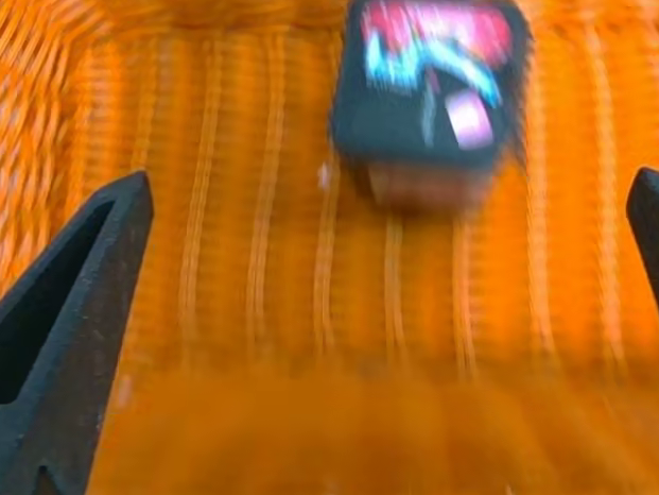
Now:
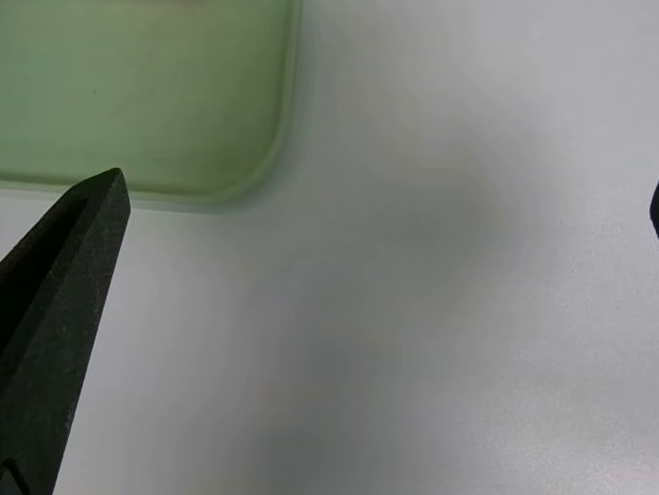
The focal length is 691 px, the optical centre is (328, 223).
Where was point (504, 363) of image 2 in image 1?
out of view
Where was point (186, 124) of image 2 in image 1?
out of view
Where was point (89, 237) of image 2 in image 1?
on the gripper
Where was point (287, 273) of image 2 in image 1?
out of view
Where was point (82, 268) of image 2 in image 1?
on the gripper
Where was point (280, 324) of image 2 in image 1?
out of view
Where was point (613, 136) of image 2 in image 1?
out of view
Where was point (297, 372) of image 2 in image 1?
out of view
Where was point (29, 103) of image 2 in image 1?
out of view
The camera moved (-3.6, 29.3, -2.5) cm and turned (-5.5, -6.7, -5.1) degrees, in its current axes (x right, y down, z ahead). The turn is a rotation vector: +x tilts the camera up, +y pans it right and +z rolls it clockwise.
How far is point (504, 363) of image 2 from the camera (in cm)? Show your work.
Match in image 1: out of view, so can't triangulate
Estimated depth ~ 24.5 cm
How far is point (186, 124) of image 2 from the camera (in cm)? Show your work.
Match in image 1: out of view, so can't triangulate
Estimated depth ~ 27.8 cm
